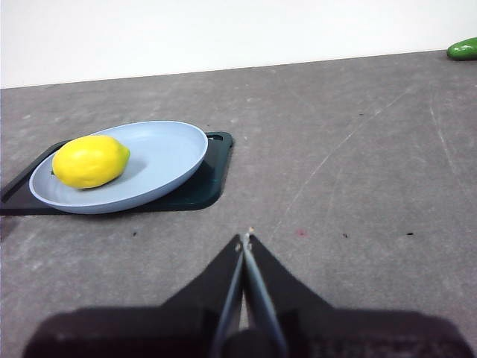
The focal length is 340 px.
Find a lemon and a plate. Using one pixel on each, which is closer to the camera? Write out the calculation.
Lemon: at (90, 160), depth ≈ 35.5 cm
Plate: at (168, 149), depth ≈ 43.6 cm
Depths: 35.5 < 43.6
Closer: lemon
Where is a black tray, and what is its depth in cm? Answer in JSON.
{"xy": [201, 190], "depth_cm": 36.3}
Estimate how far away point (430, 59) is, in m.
0.65
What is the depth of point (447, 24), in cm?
66.9
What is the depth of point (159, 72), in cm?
78.0
